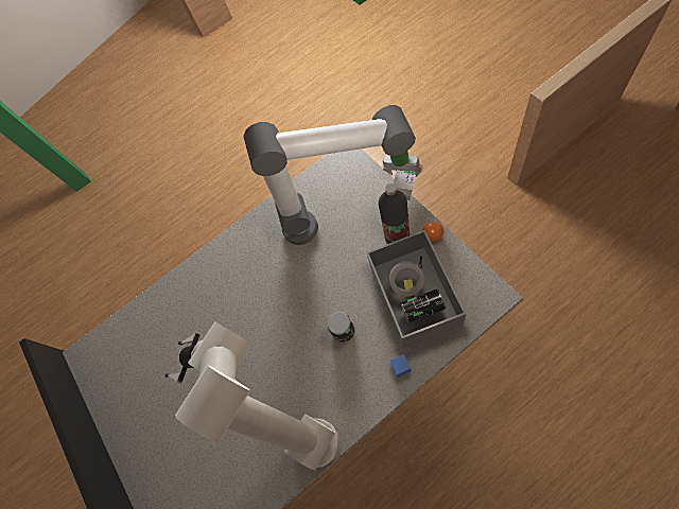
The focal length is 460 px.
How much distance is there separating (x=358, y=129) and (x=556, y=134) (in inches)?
51.78

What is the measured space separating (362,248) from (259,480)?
0.799m

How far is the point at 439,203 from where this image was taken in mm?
2374

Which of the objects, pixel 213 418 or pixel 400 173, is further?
pixel 400 173

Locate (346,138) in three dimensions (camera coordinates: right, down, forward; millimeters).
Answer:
(19, -326, 1288)

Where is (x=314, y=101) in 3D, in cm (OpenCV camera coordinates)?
(-15.3, -93.8, 281.1)

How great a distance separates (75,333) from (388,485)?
69.62 inches

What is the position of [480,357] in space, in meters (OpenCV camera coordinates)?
(0.619, 0.456, 2.025)

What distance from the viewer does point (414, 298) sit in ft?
4.527

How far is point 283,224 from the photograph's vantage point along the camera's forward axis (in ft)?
5.007

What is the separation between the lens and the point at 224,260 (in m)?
1.688

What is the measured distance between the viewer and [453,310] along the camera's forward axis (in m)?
1.462

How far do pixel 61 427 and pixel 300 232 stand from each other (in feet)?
3.093

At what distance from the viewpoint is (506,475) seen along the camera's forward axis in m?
1.823

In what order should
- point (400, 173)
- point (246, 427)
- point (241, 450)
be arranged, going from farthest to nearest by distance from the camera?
point (400, 173), point (241, 450), point (246, 427)

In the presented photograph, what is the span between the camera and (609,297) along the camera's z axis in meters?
2.035

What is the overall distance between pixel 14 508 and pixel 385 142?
233.8cm

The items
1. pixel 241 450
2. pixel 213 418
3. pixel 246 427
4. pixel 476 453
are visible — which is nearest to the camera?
pixel 213 418

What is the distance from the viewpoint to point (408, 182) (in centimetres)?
153.8

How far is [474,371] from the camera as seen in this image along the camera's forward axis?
6.577 feet

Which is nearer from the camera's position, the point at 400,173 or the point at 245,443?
the point at 245,443

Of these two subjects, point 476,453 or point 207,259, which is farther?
point 476,453

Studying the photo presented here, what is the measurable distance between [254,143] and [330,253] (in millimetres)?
534
